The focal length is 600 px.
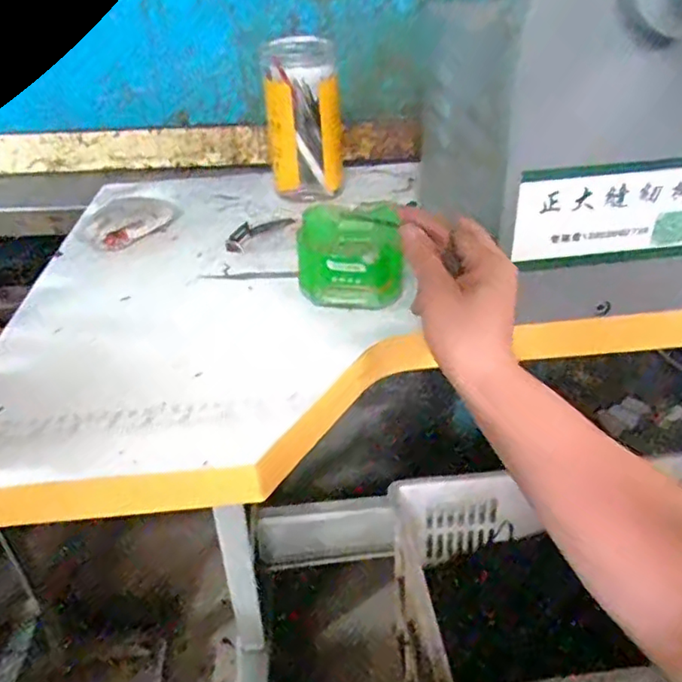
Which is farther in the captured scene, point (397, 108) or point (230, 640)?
point (230, 640)

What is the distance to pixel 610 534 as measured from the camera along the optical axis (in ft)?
1.257

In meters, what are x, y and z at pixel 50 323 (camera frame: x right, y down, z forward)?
(-0.246, -0.015, 0.505)

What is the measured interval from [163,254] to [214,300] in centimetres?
11.5

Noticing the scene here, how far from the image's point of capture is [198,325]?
20.48 inches

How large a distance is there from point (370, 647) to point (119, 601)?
1.393ft

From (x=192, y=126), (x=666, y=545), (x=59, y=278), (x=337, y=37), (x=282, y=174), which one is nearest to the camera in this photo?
(x=666, y=545)

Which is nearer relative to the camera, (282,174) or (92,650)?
(282,174)

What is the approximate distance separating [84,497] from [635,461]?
35.5 cm

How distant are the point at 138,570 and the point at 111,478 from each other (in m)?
0.770

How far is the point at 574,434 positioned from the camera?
0.396 metres

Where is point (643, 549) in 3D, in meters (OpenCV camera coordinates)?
(0.190, 0.131, 0.374)

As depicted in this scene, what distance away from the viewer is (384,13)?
857 millimetres

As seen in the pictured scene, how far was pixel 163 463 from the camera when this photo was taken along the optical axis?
373mm

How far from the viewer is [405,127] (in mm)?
917

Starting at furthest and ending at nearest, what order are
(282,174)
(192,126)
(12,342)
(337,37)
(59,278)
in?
(192,126) → (337,37) → (282,174) → (59,278) → (12,342)

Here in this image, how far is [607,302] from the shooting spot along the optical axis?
0.479 metres

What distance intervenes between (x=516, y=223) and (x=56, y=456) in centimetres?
35.2

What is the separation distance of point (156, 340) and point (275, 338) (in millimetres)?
100

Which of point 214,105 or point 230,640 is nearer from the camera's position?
point 214,105

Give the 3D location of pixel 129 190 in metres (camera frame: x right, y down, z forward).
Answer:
(-0.281, -0.201, 0.796)

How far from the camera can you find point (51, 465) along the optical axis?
1.242 feet

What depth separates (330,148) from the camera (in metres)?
0.695
